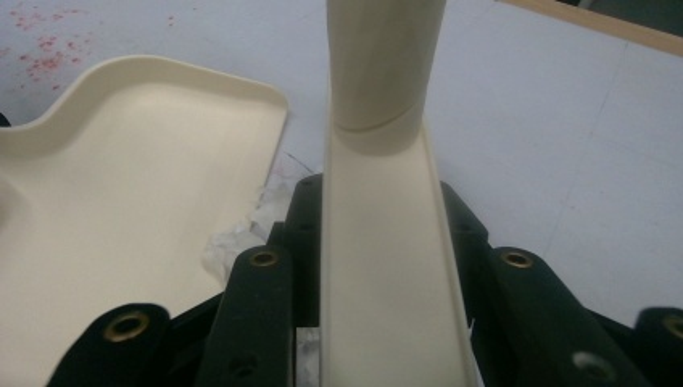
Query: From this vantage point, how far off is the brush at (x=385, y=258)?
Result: Roughly 0.076 m from the viewpoint.
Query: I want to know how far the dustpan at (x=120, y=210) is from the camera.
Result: That's 0.172 m.
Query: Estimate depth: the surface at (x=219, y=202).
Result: That's 0.178 m.
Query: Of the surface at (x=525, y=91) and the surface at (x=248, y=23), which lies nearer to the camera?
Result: Going with the surface at (x=525, y=91).
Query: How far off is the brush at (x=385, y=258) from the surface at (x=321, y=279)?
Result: ~0.015 m
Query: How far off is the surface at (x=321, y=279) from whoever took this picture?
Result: Close to 0.073 m.
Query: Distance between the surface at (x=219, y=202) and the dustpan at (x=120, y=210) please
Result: approx 0.048 m
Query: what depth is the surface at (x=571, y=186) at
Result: I'd estimate 0.197 m.
